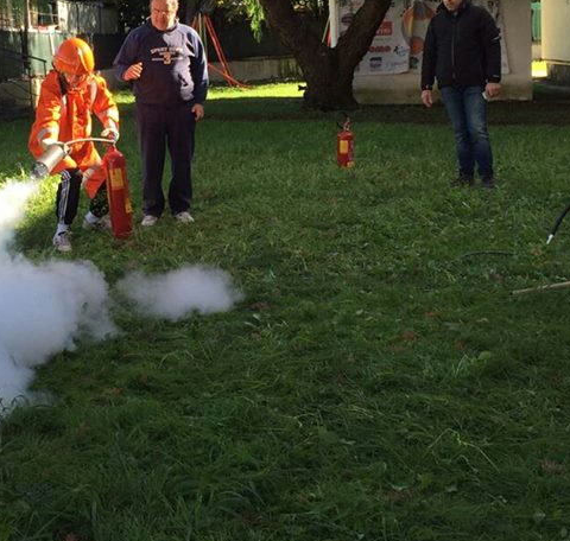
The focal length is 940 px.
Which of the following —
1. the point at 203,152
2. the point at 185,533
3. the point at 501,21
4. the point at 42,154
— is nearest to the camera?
the point at 185,533

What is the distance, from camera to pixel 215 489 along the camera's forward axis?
129 inches

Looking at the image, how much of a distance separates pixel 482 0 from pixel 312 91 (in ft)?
13.7

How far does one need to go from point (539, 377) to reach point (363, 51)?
14.4 meters

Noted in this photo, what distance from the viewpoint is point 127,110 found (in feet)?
65.8

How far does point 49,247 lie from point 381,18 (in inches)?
465

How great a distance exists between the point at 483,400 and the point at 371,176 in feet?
20.1

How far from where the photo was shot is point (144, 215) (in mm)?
7549

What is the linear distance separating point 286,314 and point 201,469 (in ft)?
6.09

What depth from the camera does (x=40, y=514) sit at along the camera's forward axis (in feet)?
10.3

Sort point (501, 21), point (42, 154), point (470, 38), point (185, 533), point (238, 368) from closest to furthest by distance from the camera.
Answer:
1. point (185, 533)
2. point (238, 368)
3. point (42, 154)
4. point (470, 38)
5. point (501, 21)

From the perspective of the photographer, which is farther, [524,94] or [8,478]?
[524,94]

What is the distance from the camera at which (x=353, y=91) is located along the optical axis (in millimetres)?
20025

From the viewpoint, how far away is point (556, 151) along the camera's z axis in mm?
11491

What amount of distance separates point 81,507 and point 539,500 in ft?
4.94

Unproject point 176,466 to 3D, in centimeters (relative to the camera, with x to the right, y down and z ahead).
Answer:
(-38, 69, 344)

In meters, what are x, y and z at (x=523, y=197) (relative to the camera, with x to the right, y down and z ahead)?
(2.13, -0.66, 8.37)

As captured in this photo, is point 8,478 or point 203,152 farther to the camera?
point 203,152

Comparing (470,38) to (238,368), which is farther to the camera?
(470,38)

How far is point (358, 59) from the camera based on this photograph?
18.0 metres

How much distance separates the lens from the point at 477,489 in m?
3.28

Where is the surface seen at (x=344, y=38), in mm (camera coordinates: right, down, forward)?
(1166, -4506, 17916)

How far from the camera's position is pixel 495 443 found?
11.8 ft
